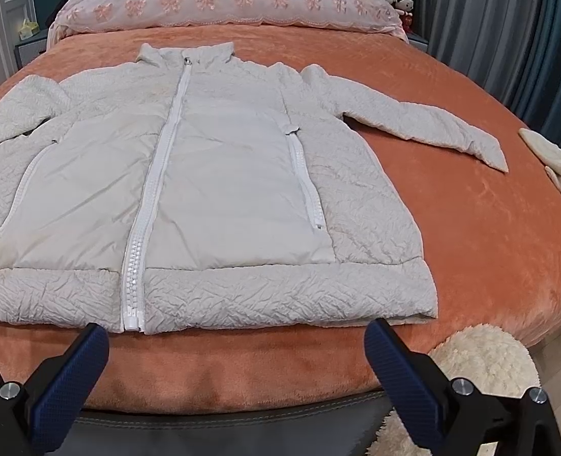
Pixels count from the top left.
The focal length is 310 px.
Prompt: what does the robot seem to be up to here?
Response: it looks like it's getting ready to fold the jacket laid out on the bed.

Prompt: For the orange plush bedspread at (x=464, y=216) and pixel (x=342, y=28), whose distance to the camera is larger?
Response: Pixel (x=342, y=28).

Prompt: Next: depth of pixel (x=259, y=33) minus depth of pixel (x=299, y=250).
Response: 74.5cm.

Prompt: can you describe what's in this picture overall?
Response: a pale, off-white zip-up jacket is spread out on a bed with an orange plush cover. there's a pink floral pillow at the far end and grey-blue curtains on the right. two dark gripper fingers poke in from the bottom, and something cream and fluffy sits near the right one.

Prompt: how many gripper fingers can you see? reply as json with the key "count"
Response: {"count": 2}

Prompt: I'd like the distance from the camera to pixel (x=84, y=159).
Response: 30.7cm.

